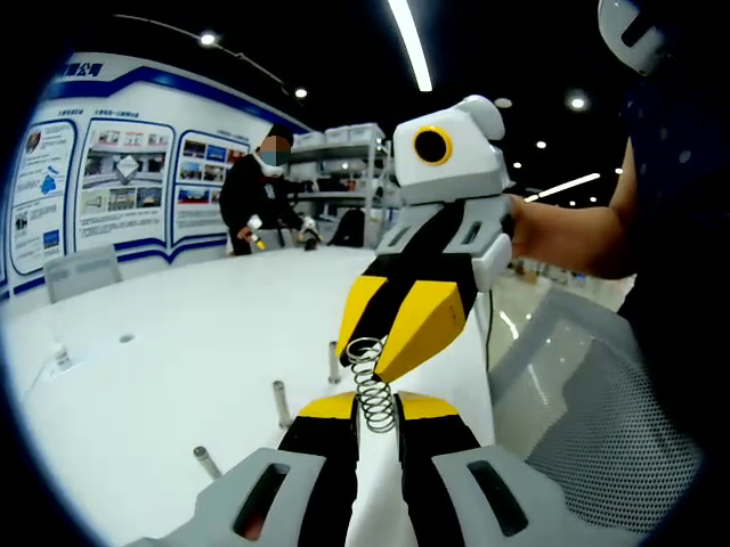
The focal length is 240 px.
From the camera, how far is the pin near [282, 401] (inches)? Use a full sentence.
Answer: Seen from the camera, the pin near [282, 401] lies at a depth of 7.8 in.
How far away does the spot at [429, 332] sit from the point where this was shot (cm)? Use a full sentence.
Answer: Along the camera's viewing axis, the spot at [429, 332] is 9.5 cm out.
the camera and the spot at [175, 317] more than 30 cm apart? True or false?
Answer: True
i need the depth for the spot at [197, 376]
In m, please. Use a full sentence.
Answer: The estimated depth of the spot at [197, 376] from the camera is 0.253 m.
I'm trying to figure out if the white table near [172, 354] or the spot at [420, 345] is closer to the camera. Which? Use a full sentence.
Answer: Between the white table near [172, 354] and the spot at [420, 345], the one closer to the camera is the spot at [420, 345].
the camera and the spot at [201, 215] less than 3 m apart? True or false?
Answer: True
